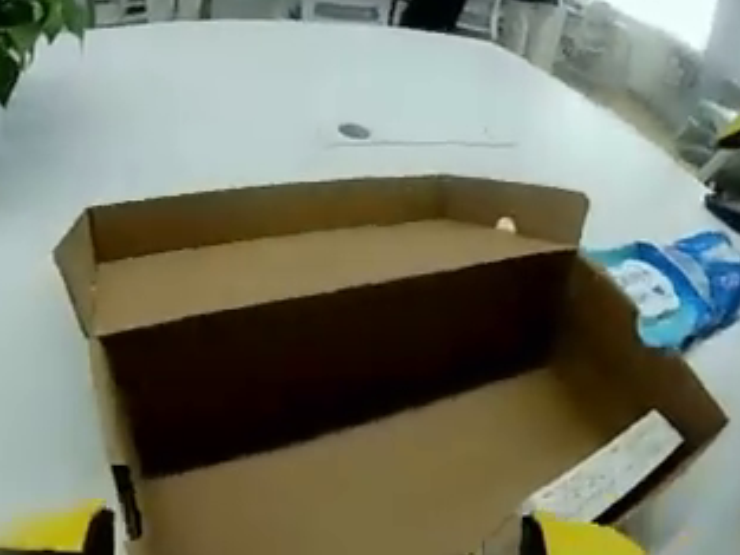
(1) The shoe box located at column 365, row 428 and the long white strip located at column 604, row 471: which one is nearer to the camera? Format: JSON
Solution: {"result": "long white strip"}
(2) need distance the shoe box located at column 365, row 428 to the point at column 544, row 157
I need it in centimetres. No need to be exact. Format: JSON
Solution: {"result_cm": 52}
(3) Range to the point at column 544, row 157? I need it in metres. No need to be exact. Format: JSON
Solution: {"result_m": 0.65}
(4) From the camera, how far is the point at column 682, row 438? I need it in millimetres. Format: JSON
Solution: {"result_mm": 245}
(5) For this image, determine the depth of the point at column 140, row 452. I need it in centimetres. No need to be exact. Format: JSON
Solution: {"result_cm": 23}
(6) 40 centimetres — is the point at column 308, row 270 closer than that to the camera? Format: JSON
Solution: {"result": true}
